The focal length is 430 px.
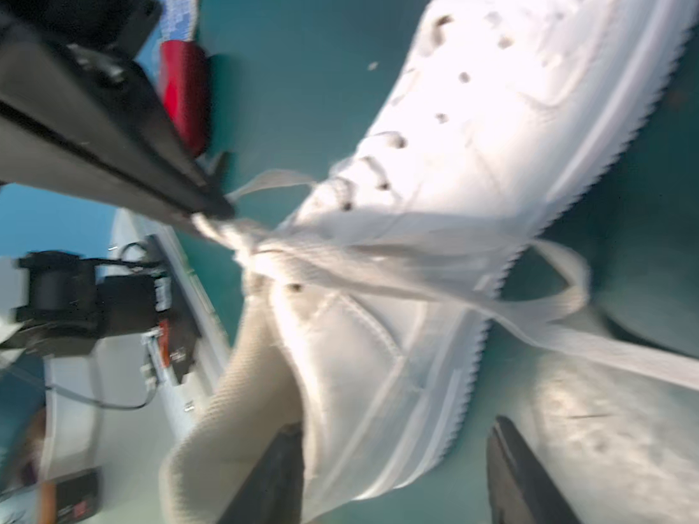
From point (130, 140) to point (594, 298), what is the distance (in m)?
0.17

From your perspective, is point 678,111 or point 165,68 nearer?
point 678,111

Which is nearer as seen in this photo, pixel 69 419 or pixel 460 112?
pixel 460 112

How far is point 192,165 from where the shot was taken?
0.504 feet

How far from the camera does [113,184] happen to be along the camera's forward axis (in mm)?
145

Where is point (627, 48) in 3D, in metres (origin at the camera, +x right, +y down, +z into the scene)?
(0.082, -0.059, 0.113)

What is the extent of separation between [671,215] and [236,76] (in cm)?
38.5

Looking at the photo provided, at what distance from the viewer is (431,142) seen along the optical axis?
4.89 inches

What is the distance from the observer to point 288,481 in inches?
3.85

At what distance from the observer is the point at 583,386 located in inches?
6.52

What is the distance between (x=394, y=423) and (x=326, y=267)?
6.6cm

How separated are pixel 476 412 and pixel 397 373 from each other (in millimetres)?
77

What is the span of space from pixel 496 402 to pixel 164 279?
432mm

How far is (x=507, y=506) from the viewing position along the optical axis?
0.240 feet

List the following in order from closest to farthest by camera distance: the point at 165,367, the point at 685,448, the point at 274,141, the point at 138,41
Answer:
the point at 685,448, the point at 138,41, the point at 274,141, the point at 165,367

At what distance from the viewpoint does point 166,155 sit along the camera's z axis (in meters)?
0.15

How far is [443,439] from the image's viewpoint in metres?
0.20

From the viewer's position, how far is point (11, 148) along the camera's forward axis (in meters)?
0.14

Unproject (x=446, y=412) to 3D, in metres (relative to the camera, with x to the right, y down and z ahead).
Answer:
(0.041, 0.057, 0.185)

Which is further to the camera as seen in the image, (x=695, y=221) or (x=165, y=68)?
(x=165, y=68)

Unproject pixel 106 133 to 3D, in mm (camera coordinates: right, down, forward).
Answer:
(-74, -38, 135)

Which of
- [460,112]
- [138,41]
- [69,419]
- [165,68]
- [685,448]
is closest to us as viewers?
[460,112]

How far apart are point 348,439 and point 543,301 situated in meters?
0.09
